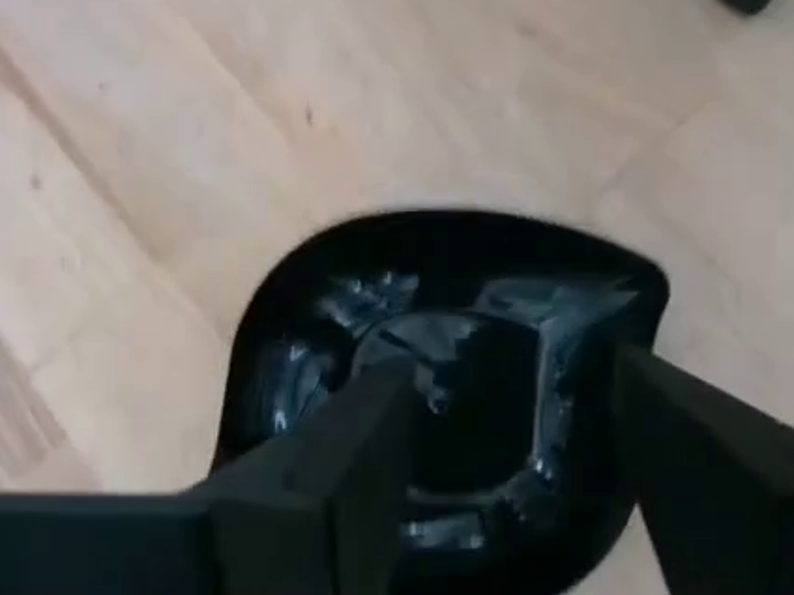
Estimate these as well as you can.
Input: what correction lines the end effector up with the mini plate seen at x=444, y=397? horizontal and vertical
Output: Left: 1.2 centimeters / down: 2.3 centimeters.
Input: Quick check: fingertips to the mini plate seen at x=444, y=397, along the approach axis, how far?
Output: 2.7 centimeters.
